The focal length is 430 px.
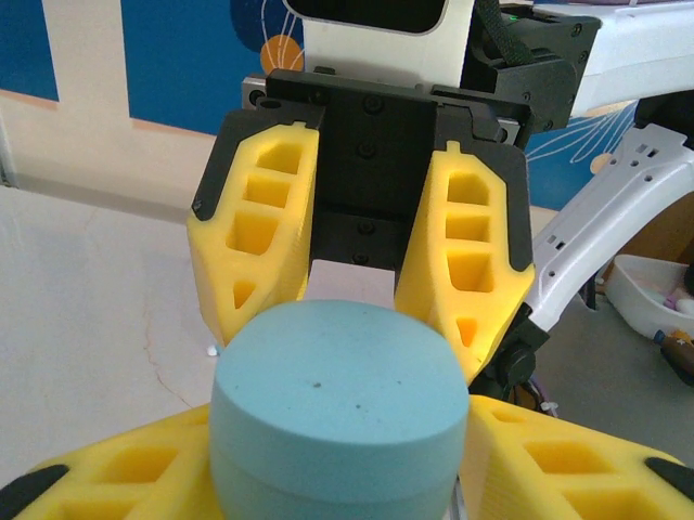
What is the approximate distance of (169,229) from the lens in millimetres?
655

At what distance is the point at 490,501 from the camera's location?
6.8 centimetres

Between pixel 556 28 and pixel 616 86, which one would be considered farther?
pixel 616 86

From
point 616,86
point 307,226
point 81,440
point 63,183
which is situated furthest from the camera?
point 63,183

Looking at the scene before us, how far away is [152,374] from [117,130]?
1.452 feet

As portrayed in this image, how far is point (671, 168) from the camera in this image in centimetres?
34.7

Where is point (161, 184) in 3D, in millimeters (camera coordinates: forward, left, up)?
(724, 319, 125)

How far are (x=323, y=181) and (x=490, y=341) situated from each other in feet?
0.267

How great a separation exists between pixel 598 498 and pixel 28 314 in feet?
1.845

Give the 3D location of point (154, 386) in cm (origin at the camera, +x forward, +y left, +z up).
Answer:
(42.0, 19.2, -12.8)

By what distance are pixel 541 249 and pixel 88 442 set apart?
17.19 inches

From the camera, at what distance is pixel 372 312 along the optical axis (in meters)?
0.085

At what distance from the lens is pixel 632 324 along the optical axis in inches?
25.91

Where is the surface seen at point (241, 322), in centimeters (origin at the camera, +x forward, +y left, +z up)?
(8.6, 2.1, -1.3)

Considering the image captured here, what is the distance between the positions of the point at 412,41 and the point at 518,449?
4.51 inches

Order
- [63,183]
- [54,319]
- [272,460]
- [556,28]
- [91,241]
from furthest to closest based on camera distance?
[63,183], [91,241], [54,319], [556,28], [272,460]

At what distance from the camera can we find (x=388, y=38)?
0.421ft

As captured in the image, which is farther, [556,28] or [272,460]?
[556,28]

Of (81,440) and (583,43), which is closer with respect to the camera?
(583,43)

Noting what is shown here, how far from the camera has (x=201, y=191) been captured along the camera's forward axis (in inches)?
3.97

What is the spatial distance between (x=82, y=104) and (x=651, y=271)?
975mm

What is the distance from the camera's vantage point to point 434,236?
0.326 ft

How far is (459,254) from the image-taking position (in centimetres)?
9.9
